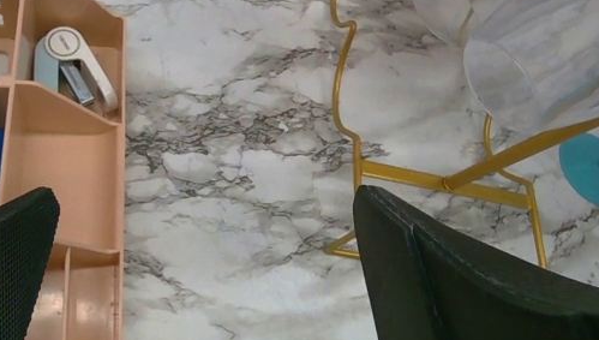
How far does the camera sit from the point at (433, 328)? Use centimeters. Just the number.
10.2
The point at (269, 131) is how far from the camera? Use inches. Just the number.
15.9
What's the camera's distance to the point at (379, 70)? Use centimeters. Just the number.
46.9
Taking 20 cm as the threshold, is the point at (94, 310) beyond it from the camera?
Yes
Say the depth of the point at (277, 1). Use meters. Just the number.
0.452
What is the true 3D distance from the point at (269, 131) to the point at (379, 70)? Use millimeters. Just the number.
129
